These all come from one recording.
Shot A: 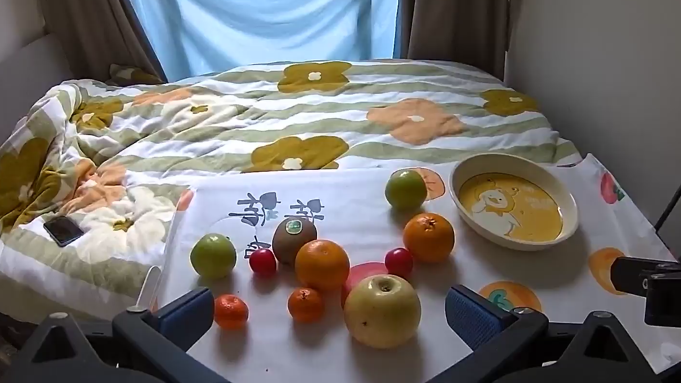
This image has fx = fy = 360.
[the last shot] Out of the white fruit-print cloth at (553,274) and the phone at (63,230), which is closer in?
Looks like the white fruit-print cloth.
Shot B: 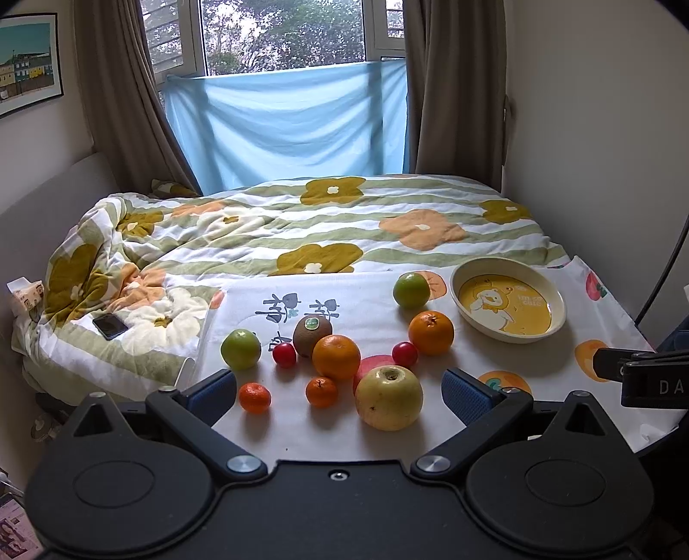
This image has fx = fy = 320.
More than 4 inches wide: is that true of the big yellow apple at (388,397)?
no
